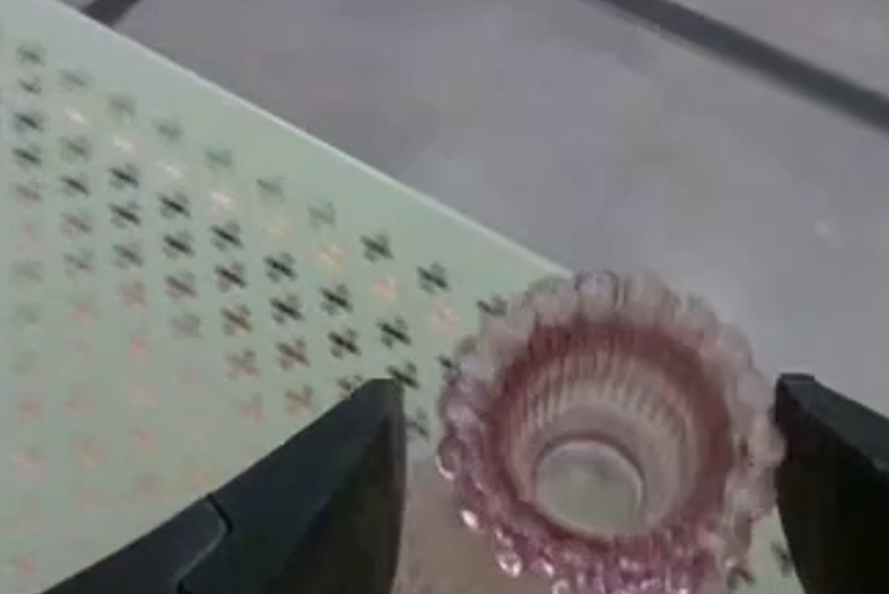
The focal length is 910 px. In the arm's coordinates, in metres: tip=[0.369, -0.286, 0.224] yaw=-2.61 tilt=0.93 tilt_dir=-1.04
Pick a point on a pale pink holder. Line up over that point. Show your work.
Pale pink holder: at (567, 559)
Spot straight below the gripper: (611, 432)
Error right in the picture ≈ -0.006 m
Error up in the picture ≈ -0.016 m
Picture right, in the arm's axes = (cos(yaw), sin(yaw)) = (cos(-2.61), sin(-2.61)) = (-0.862, -0.507)
Picture up, in the arm's axes = (-sin(yaw), cos(yaw)) = (0.507, -0.862)
Move = error right × picture right + error up × picture up = -0.006 × (-0.862, -0.507) + (-0.016) × (0.507, -0.862) = (-0.003, 0.017) m
Target = tip + move = (0.369, -0.286) + (-0.003, 0.017) = (0.366, -0.269) m
Length of the move = √((-0.003)² + 0.017²) = 0.017 m
Lined up before moving (within 0.02 m)? 0.017 < 0.02, so yes
